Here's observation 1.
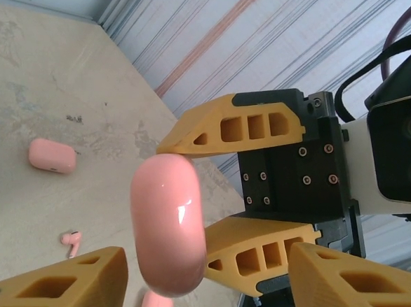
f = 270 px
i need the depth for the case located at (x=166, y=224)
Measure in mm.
73
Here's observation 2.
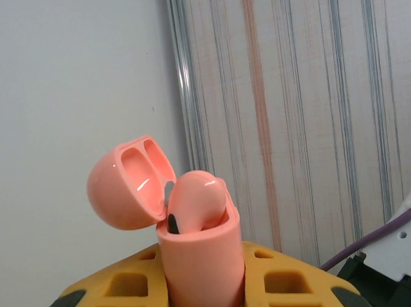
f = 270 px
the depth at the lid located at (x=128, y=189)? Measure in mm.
64
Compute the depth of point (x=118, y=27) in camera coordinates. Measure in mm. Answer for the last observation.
792
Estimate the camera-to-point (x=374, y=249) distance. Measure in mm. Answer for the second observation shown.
238
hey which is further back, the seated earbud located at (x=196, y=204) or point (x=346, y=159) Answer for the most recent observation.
point (x=346, y=159)
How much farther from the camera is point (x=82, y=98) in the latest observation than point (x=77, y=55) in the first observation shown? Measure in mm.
96
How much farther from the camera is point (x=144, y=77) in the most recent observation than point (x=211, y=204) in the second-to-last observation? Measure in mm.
248
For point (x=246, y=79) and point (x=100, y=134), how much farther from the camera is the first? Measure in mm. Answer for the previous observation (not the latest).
247
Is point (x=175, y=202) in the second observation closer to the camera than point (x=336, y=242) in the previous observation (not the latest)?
yes
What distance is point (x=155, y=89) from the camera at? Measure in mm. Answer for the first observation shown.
825
